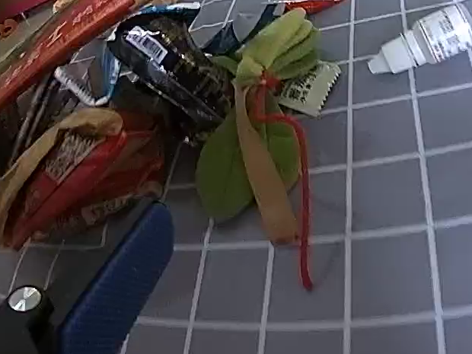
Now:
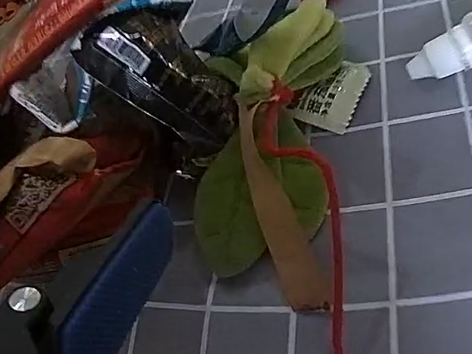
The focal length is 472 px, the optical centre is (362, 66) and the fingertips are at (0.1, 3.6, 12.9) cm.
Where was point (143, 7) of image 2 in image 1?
[161, 12]
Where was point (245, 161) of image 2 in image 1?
[239, 131]
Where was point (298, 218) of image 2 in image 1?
[279, 174]
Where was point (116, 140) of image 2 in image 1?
[137, 115]
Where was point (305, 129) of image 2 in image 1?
[287, 111]
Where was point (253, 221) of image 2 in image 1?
[243, 177]
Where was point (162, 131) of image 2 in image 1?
[172, 112]
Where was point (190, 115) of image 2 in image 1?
[196, 96]
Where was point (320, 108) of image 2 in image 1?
[299, 95]
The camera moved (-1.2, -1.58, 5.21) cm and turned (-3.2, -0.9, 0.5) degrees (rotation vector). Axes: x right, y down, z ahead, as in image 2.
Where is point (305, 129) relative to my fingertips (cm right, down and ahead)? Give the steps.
In image 1: (287, 111)
Lens distortion: small
Without the rotation = (287, 111) rotated by (3.2, 0.9, -0.5) degrees = (295, 85)
Shift in y = 85 - 129 = -44 px
Pixels from centre = 85 - 66 = 19 px
Depth = (focal length * move down - pixels from centre * move ahead) / shift = (472 * (-1.58) - 19 * 5.21) / (-44) = (-745.76 - 98.99) / (-44) = -844.75 / (-44) = 19.2 cm
Right of the camera = (x - centre x) * depth / focal length = (305 - 362) * 19.2 / 472 = -2.3 cm
Down from the camera = (y - centre y) * depth / focal length = (129 - 66) * 19.2 / 472 = 2.6 cm
From the fingertips = (right, down, depth) - fingertips = (-2.3, 2.6, 19.2) - (0.1, 3.6, 12.9) = (-2.4, -1.0, 6.3) cm
Between the fingers? no
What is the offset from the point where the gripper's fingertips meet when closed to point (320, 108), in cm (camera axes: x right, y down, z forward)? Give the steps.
In image 1: (299, 95)
Lens distortion: small
Without the rotation = (299, 95) rotated by (3.2, 0.9, -0.5) degrees = (307, 69)
Shift in y = 69 - 108 = -39 px
Pixels from centre = 69 - 66 = 3 px
Depth = (focal length * move down - pixels from centre * move ahead) / shift = (472 * (-1.58) - 3 * 5.21) / (-39) = (-745.76 - 15.63) / (-39) = -761.39 / (-39) = 19.5 cm
Right of the camera = (x - centre x) * depth / focal length = (320 - 362) * 19.5 / 472 = -1.7 cm
Down from the camera = (y - centre y) * depth / focal length = (108 - 66) * 19.5 / 472 = 1.7 cm
From the fingertips = (right, down, depth) - fingertips = (-1.7, 1.7, 19.5) - (0.1, 3.6, 12.9) = (-1.8, -1.9, 6.6) cm
Between the fingers? no
